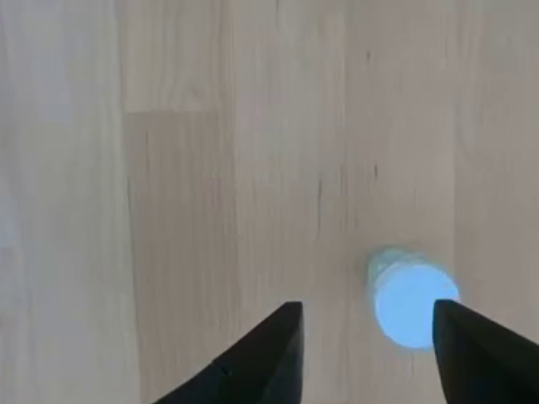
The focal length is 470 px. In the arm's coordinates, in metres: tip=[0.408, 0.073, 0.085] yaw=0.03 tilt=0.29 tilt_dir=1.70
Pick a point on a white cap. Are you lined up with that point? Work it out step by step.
White cap: pixel (414, 303)
Going straight down, the gripper lands at: (368, 296)
Offset right in the image ≈ 0.015 m
Offset up in the image ≈ -0.001 m
Image right, in the arm's axes = (cos(yaw), sin(yaw)) = (cos(0.03), sin(0.03)) = (1.000, 0.030)
Image up, in the arm's axes = (-sin(yaw), cos(yaw)) = (-0.030, 1.000)
Move = offset right · image right + offset up · image up = 0.015 · (1.000, 0.030) + (-0.001) · (-0.030, 1.000) = (0.015, -0.001) m
Goal = tip + move = (0.408, 0.073) + (0.015, -0.001) = (0.423, 0.072) m
Distance to move = √(0.015² + (-0.001)²) = 0.015 m
Lined up (within 0.02 m)? 0.015 < 0.02, so yes
